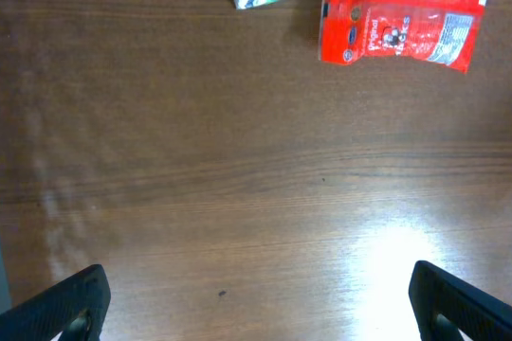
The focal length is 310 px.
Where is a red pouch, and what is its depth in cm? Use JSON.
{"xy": [426, 29], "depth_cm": 26.4}
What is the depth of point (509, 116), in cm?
33.8
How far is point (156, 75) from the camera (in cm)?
28.8
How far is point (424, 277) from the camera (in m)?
0.088
